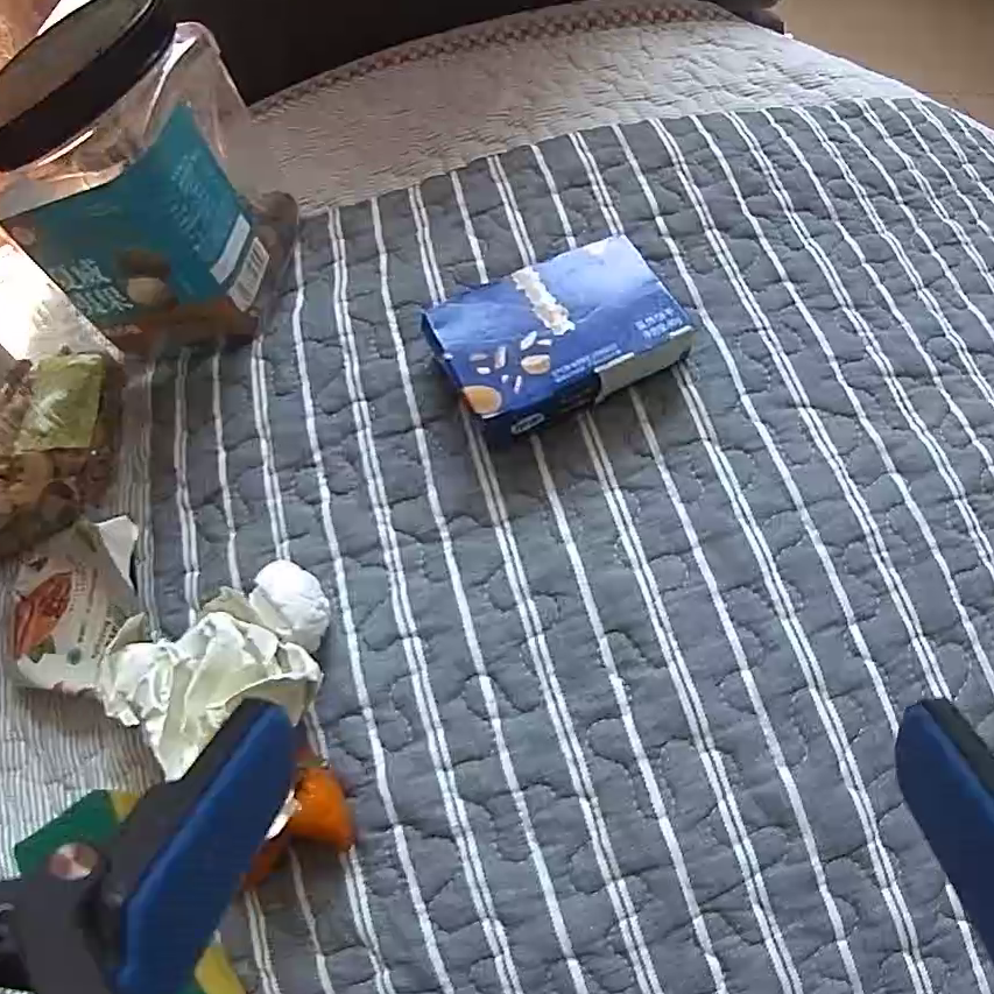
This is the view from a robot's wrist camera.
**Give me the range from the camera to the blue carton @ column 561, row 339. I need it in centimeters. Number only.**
26.5

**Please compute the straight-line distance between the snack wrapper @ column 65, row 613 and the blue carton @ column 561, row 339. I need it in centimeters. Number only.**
23.1

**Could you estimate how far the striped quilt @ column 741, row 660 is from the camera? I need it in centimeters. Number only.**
23.9

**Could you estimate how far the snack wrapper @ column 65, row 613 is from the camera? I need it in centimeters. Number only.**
23.3

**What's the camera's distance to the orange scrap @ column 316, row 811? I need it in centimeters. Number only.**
20.3

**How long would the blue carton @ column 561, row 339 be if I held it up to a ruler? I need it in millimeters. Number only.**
91

